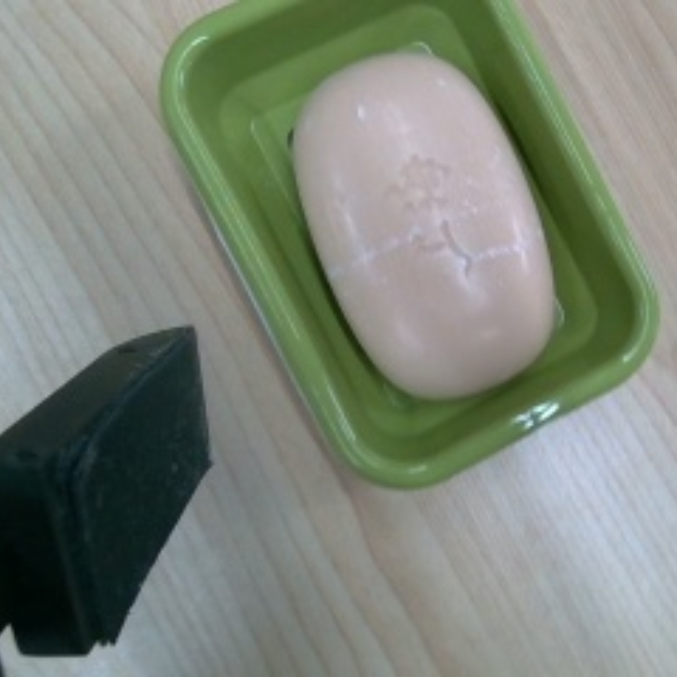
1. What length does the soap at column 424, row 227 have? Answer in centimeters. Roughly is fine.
9 centimeters
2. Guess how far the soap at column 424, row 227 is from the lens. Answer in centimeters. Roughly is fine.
15 centimeters
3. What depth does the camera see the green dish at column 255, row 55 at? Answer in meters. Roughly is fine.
0.17 meters
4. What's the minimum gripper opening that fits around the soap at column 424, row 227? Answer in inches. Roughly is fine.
2 inches
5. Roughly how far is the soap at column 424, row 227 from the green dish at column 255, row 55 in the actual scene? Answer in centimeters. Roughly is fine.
7 centimeters
